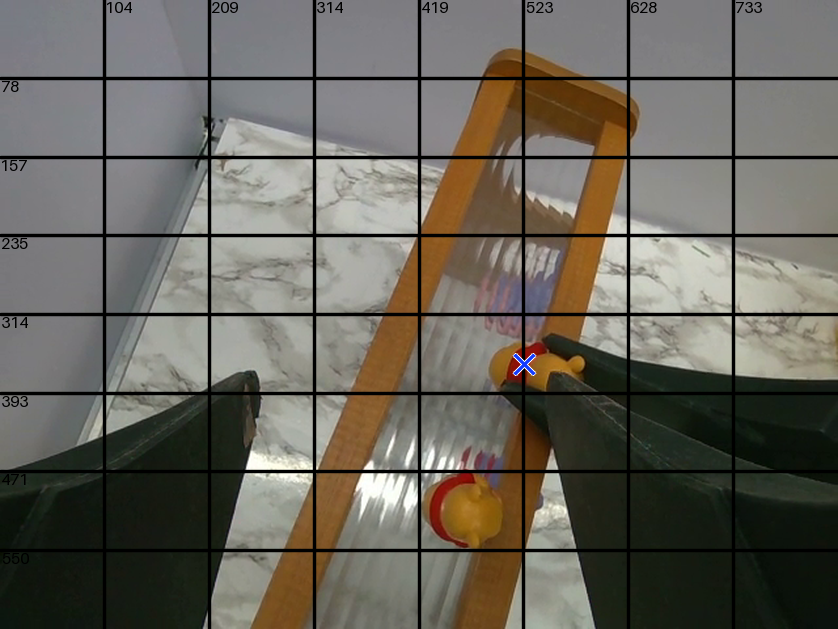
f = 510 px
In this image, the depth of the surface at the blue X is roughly 240 millimetres.
